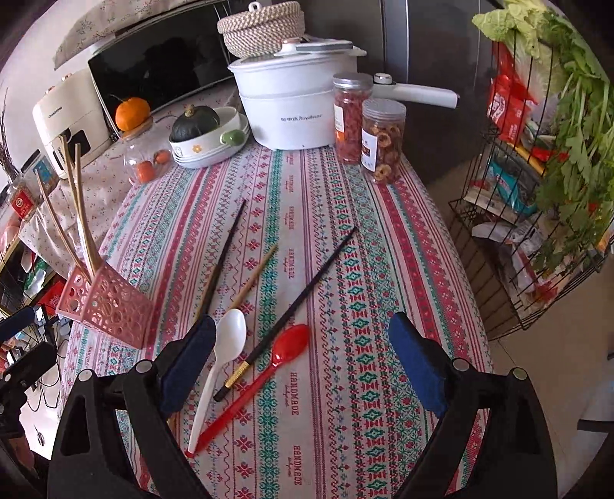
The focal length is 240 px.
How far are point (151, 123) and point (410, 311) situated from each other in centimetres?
57.0

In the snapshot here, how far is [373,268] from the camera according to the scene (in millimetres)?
251

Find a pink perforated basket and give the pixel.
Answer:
(109,306)

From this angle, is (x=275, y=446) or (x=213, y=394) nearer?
(x=275, y=446)

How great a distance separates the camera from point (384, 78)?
1.070ft

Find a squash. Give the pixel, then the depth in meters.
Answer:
[204, 131], 0.371 meters

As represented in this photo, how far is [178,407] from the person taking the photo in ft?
0.219

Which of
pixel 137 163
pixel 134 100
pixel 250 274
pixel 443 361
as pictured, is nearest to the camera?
pixel 443 361

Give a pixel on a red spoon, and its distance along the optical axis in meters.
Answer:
(291, 343), 0.208 meters

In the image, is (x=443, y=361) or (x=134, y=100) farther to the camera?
(x=134, y=100)

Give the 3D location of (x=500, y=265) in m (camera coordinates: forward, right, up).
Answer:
(0.315, 0.357, -0.021)

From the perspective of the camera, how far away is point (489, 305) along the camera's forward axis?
35.6 centimetres

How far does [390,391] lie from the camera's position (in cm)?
17.4

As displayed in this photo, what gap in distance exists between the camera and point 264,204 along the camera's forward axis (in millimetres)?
335

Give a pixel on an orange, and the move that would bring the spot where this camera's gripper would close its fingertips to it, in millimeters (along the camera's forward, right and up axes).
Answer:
(146,171), offset (290, -351, 221)

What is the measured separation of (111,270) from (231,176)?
26.2 centimetres

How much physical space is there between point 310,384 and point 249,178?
0.324 metres

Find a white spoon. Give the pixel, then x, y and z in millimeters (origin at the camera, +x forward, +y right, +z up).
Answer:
[224,354], at (210, -78, -99)

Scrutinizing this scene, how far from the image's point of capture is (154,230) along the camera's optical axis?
337mm

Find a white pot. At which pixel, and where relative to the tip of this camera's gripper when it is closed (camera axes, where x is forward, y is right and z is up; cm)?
[292, 107], offset (18.7, -1.7, 26.4)

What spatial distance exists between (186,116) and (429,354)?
0.501 m

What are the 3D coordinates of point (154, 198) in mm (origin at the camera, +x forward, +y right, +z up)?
(391, -291, 108)

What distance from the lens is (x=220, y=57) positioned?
0.427 metres
